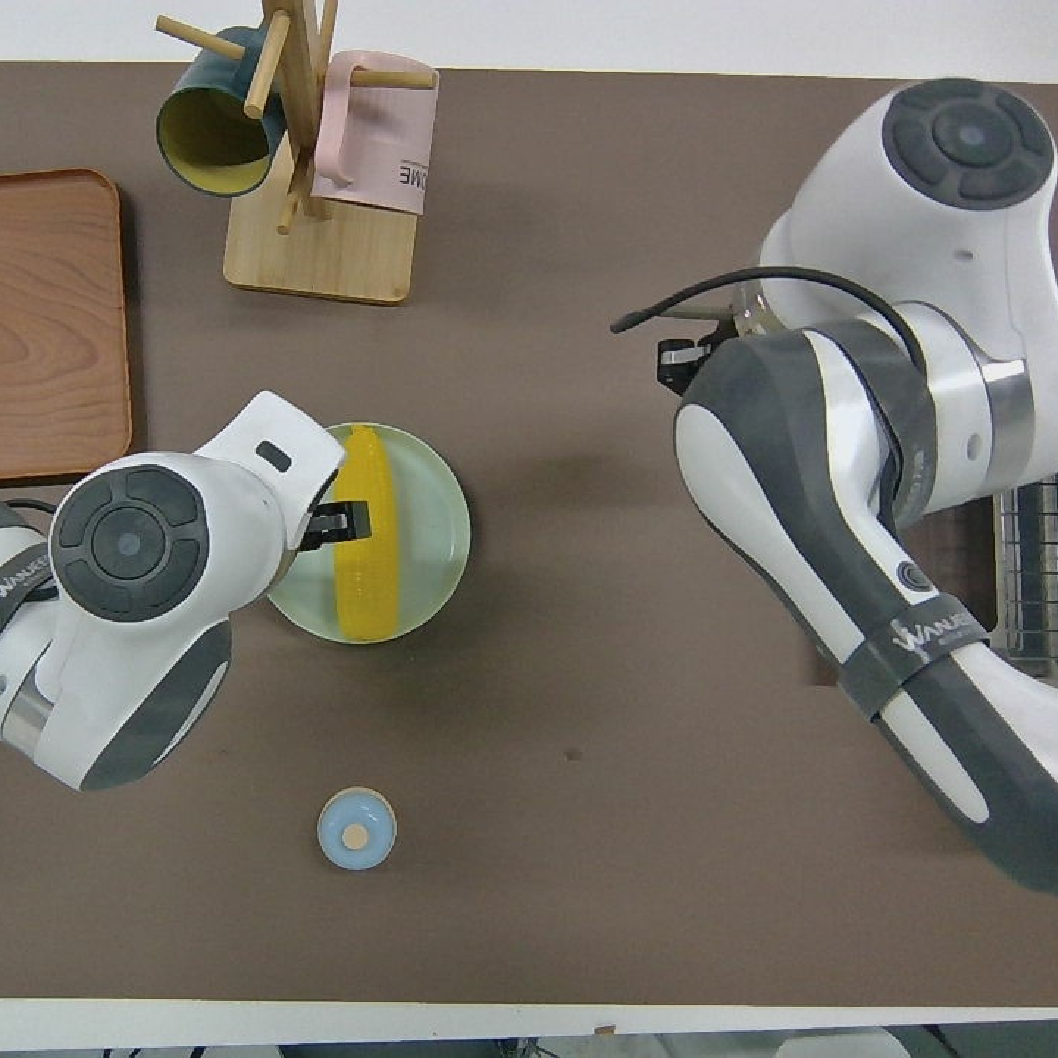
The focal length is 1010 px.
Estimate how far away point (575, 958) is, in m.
0.818
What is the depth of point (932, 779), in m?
0.401
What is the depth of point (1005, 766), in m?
0.361
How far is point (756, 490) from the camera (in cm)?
43.7
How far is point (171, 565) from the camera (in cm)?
44.0
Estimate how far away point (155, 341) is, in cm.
87.2
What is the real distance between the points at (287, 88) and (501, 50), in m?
0.310
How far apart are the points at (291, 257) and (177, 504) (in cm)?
47.6
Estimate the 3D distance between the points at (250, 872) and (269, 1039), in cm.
13.5
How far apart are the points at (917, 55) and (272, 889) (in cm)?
91.1
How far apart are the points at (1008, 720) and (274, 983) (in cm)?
62.9
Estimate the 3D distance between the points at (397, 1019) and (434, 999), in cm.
3.4
